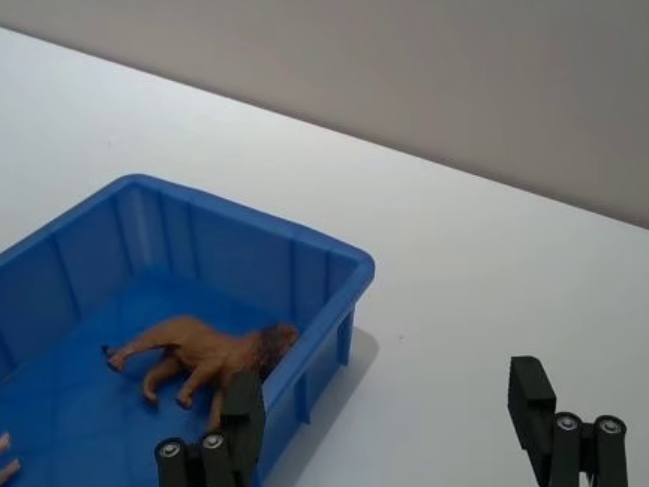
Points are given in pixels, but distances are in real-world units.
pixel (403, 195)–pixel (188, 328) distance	24.2 centimeters
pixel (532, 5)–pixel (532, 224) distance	17.4 centimeters
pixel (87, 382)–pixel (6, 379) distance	4.3 centimeters
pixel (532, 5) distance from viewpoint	44.1 centimeters
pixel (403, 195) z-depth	50.8 centimeters
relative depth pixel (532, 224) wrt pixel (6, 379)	14.3 centimeters
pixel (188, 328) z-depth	33.6 centimeters
